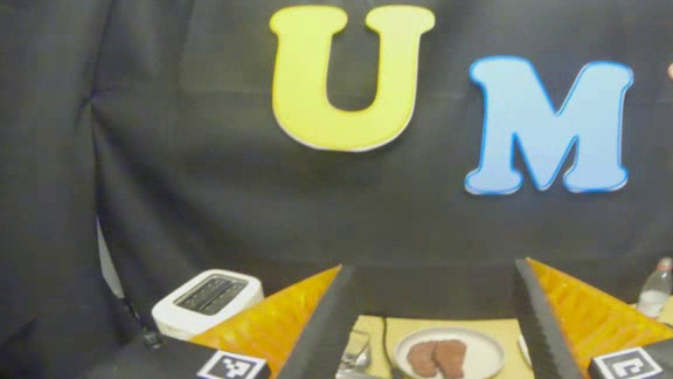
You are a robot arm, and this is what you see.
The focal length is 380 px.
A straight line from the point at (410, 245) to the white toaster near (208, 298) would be 0.442 m long.
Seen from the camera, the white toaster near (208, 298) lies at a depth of 0.657 m.
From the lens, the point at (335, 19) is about 0.707 m away.
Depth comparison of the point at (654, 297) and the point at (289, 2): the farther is the point at (289, 2).
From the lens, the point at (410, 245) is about 0.803 m away.
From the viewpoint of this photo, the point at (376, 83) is 0.730 m away.
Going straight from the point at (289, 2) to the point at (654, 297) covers 1.050 m.
